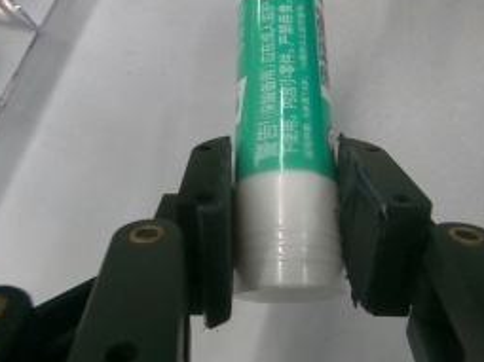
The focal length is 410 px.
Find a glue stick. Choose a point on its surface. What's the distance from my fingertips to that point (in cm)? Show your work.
Where the fingertips would meet: at (274, 194), depth ≈ 10.8 cm
Glue stick: at (287, 234), depth ≈ 8.3 cm
Ahead = object depth − fingertip depth = 8.3 − 10.8 = -2.5 cm
Right of the fingertips ≈ 0.2 cm
Down from the fingertips ≈ 0.9 cm
Total distance = √(ahead² + right² + down²) = √((-2.5)² + 0.2² + 0.9²) = 2.7 cm
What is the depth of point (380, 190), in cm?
7.8
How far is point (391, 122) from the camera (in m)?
0.166
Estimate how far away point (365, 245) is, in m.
0.081
